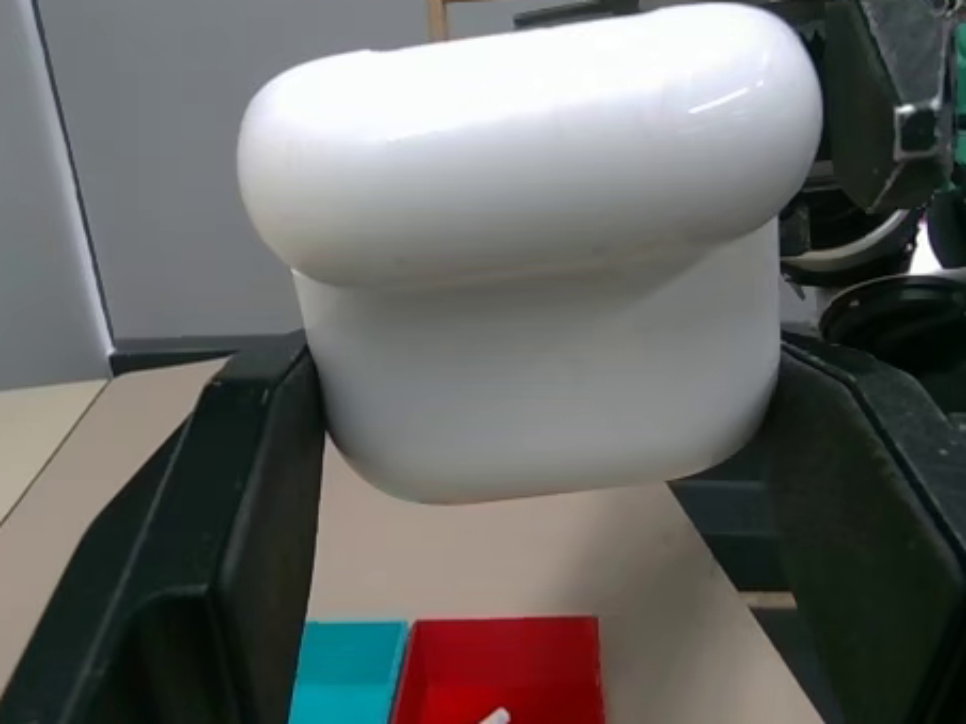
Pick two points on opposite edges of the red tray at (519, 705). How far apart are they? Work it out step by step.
True size ≈ 7.7 cm
Opposite edges: (396, 705), (601, 705)
Apparent size = 601 − 396 = 205 px
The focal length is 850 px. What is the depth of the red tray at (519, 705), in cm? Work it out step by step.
Distance from the camera = focal length × true size / apparent size = 850 × 7.7 / 205 = 31.9 cm
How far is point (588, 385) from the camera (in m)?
0.088
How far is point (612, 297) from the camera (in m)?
0.084
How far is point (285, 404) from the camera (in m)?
0.082
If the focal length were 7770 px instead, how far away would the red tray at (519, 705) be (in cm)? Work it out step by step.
Distance from the camera = focal length × true size / apparent size = 7770 × 7.7 / 205 = 291.8 cm
